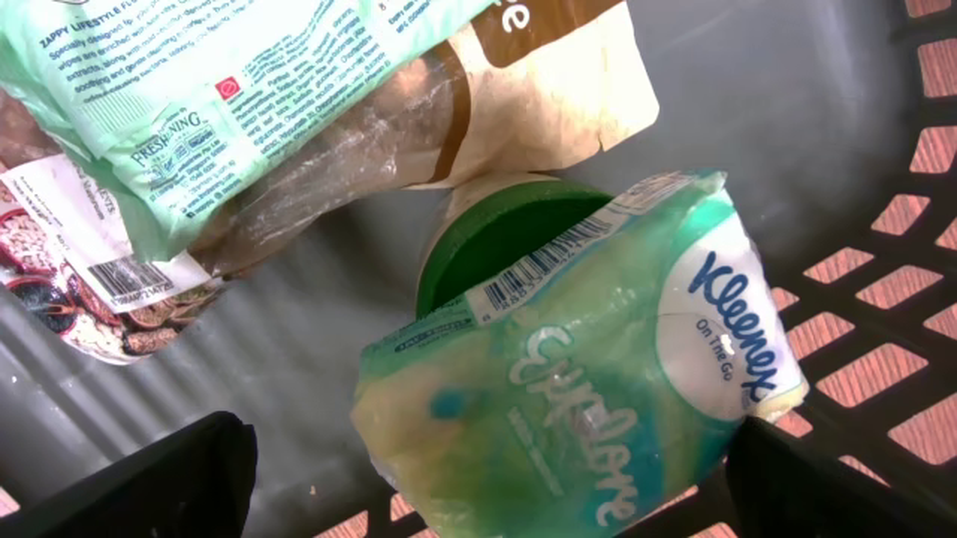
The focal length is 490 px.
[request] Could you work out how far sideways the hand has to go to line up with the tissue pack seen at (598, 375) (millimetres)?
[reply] 21 millimetres right
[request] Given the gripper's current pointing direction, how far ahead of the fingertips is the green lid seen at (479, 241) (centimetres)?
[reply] 2.5 centimetres
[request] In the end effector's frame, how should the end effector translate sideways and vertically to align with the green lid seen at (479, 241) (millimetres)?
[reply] 1 millimetre right / 32 millimetres up
